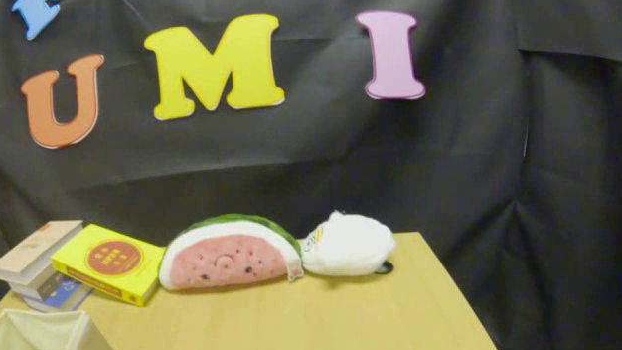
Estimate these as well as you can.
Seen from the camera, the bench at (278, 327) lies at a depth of 18.9 in.
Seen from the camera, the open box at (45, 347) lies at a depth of 11.8 in.
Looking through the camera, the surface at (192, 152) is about 33.4 in away.
